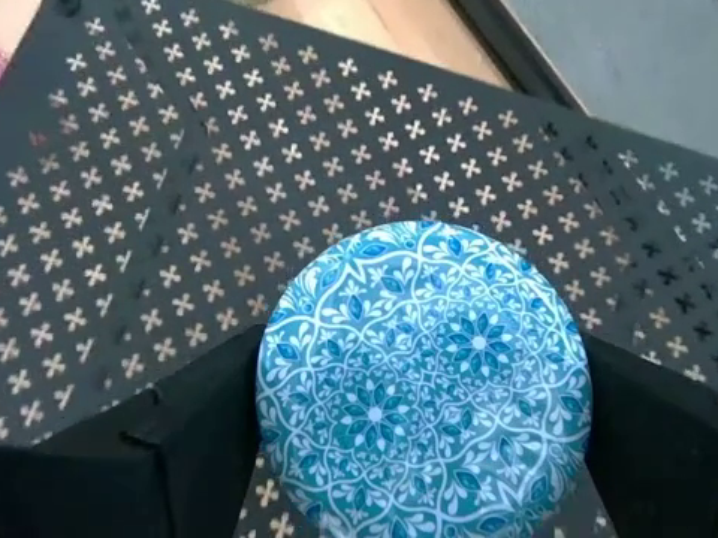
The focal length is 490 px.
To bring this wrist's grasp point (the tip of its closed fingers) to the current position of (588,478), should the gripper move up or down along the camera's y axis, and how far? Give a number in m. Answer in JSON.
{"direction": "down", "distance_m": 0.052}

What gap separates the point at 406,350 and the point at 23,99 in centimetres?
18.0

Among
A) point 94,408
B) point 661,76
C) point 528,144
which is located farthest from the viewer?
point 661,76

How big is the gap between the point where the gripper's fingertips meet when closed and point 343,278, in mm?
30

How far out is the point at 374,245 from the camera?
0.301ft

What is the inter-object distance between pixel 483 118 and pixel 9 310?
0.183 meters

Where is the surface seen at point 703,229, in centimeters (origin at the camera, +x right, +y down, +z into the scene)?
(13.1, -1.5, 17.9)

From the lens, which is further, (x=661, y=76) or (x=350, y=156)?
(x=661, y=76)

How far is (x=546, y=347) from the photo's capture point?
0.087 metres

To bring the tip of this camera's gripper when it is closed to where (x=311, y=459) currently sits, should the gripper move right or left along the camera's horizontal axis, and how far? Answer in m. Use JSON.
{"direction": "left", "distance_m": 0.022}

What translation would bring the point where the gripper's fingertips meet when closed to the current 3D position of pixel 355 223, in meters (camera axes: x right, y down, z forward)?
(-0.015, -0.035, 0.068)

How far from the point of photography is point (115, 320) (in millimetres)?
167

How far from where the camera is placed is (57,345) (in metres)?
0.165

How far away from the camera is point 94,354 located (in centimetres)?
16.5

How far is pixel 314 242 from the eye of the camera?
175mm

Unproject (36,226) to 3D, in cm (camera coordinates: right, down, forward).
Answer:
(-11.3, -1.5, 17.3)

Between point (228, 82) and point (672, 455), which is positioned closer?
point (672, 455)

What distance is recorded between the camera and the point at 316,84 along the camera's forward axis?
7.37 inches

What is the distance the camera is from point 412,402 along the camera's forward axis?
3.34 inches

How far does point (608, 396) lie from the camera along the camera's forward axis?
8.4 centimetres

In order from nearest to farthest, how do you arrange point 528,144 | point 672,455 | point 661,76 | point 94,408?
point 672,455, point 94,408, point 528,144, point 661,76

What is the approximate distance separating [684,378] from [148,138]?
0.588ft

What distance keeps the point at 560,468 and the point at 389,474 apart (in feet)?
0.099

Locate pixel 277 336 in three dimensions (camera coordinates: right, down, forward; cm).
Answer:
(-1.5, 1.2, 8.9)

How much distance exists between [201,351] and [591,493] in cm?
13.9
